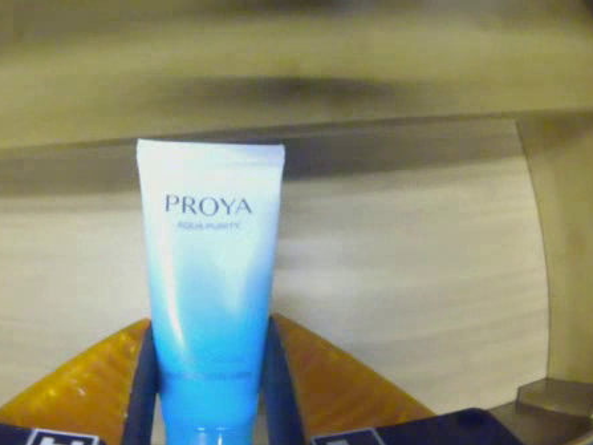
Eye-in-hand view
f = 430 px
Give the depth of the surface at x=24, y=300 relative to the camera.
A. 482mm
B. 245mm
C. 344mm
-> B
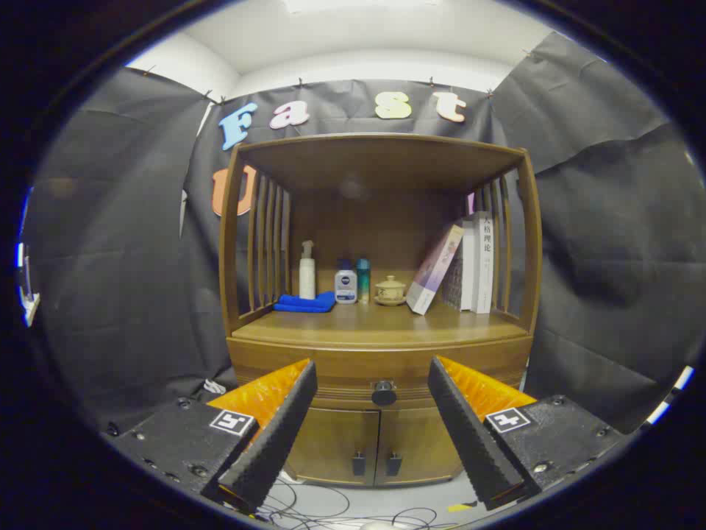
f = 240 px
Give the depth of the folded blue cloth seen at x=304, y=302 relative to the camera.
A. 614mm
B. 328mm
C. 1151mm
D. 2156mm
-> A
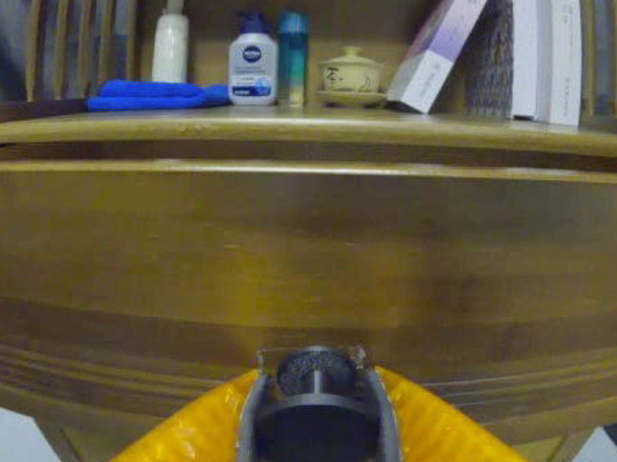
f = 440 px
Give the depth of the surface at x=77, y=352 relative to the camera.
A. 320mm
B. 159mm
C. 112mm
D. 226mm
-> B
